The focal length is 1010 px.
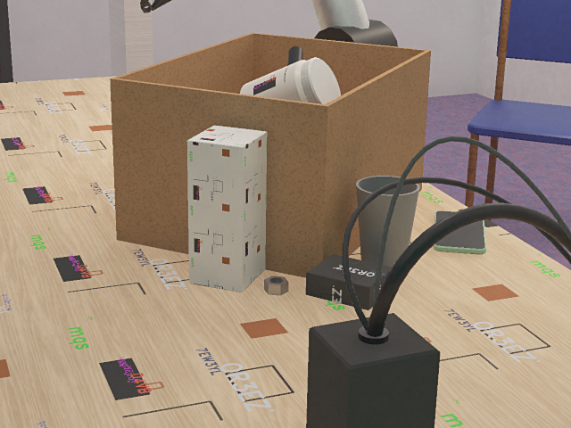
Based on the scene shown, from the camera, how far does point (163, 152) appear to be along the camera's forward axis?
50.61 inches

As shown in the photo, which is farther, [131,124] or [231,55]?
[231,55]

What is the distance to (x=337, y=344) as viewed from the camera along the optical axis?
2.460 ft

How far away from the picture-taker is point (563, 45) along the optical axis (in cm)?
345.5

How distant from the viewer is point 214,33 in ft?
16.461

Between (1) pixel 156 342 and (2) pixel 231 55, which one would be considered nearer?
(1) pixel 156 342

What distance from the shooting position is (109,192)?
1.548 metres

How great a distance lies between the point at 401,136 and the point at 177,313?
46.8 centimetres

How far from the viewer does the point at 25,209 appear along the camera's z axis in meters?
1.466

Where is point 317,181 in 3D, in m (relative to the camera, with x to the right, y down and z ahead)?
(0.038, -0.039, 1.204)

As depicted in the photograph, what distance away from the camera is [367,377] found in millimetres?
727

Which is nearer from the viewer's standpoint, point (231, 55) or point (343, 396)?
point (343, 396)

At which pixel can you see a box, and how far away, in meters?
(333,281), 1.178 meters

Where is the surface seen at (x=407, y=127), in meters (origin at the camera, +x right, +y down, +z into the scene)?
(0.176, -0.125, 1.464)

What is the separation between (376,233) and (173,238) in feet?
0.883

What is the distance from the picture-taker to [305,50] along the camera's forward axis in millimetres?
1590

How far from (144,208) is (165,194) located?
0.041 meters

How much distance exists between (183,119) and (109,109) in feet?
2.673
